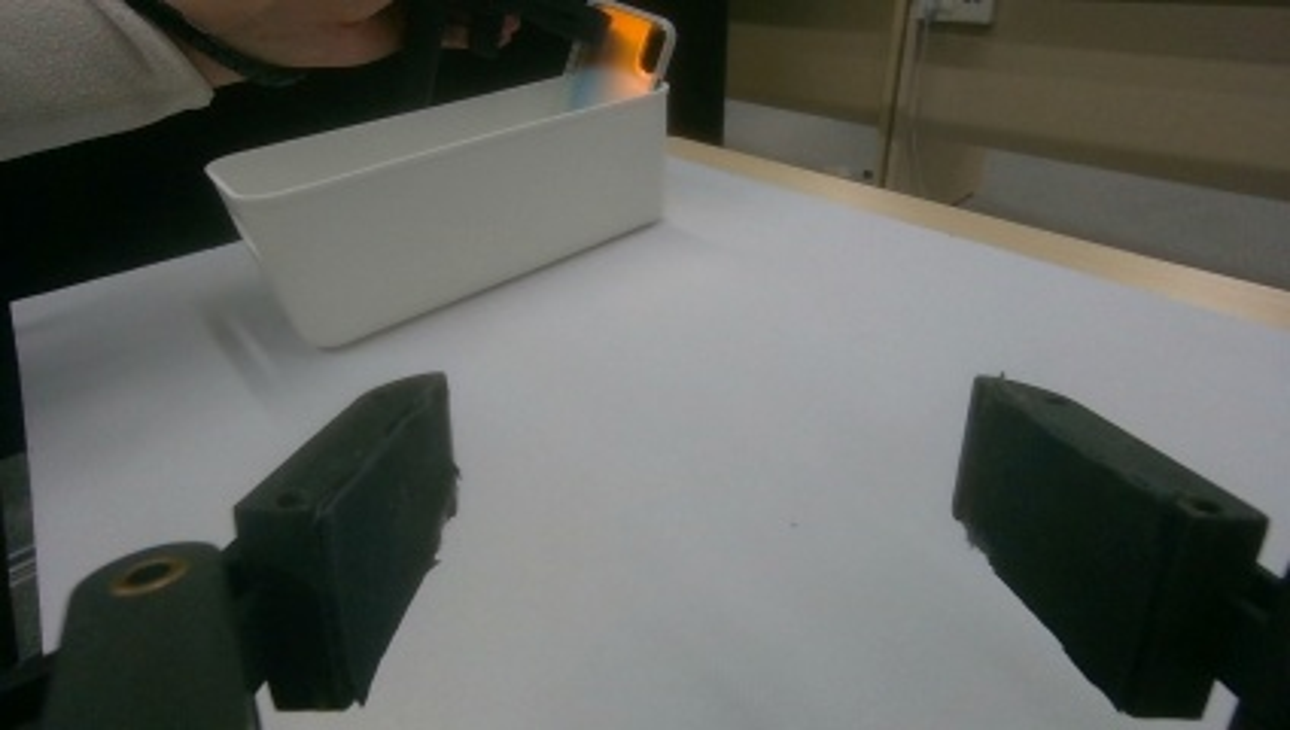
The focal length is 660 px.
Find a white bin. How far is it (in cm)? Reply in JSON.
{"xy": [397, 211], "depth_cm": 35.7}
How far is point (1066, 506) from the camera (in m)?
0.080
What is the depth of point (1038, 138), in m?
1.492
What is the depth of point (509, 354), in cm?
36.4
